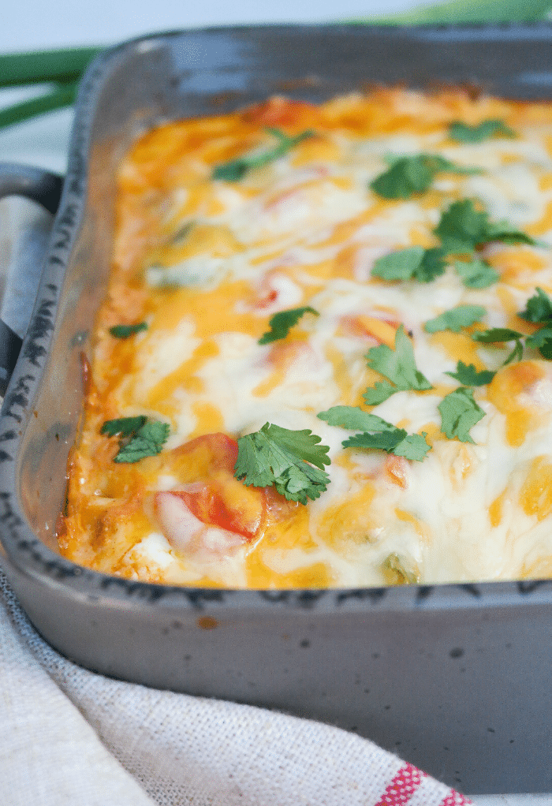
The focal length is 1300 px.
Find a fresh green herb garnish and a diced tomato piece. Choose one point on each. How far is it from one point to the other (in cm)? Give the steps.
Fresh green herb garnish: at (413, 175), depth ≈ 53.7 cm
Diced tomato piece: at (226, 505), depth ≈ 41.4 cm
Gap in the image plane ≈ 14.6 cm
Depth gap = 53.7 - 41.4 = 12.3 cm
Straight-line distance = √(gap in the image plane² + depth gap²) = √(14.6² + 12.3²) = 19.1 cm
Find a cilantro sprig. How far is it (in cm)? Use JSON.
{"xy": [453, 241], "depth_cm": 50.4}
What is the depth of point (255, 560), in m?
0.407
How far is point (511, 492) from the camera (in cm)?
41.2
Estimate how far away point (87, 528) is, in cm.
42.3
